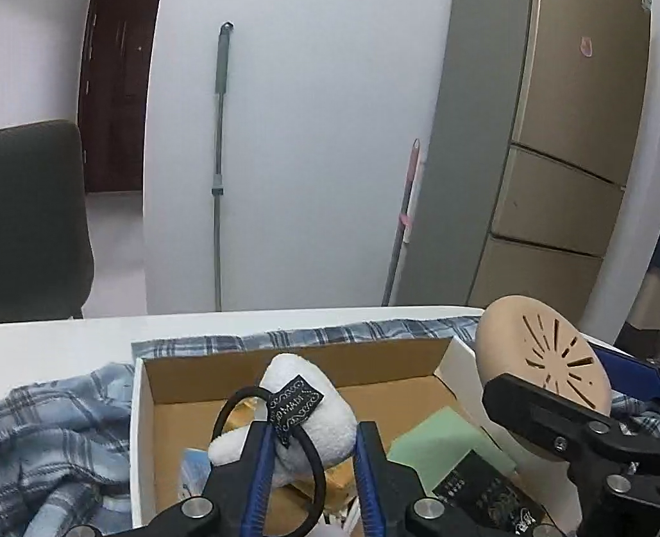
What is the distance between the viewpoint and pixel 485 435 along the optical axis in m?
0.26

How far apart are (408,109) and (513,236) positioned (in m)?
0.59

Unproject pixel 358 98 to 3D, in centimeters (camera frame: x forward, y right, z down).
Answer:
(124.2, 9.9, -57.5)

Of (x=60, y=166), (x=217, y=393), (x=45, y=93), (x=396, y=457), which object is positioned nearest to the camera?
(x=396, y=457)

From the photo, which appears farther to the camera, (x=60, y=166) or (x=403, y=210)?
(x=403, y=210)

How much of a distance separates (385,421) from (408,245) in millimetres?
1276

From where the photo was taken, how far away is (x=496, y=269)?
103.1cm

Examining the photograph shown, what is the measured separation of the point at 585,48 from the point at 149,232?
1462mm

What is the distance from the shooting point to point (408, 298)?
147.0 cm

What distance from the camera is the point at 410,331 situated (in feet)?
1.28

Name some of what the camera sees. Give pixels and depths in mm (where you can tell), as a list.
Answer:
- open cardboard box [141, 412]: 184 mm
- white plush hair tie [316, 418]
- fridge [547, 142]: 896 mm

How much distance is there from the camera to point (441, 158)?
1.27 meters

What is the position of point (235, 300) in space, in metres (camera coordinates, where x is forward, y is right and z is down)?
(1.419, -0.346, 0.115)

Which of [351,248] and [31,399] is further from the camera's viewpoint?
[351,248]

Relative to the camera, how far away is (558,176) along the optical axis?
37.26 inches

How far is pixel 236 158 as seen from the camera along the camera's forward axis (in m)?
1.23

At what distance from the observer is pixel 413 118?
4.294ft

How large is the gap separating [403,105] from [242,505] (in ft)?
4.56
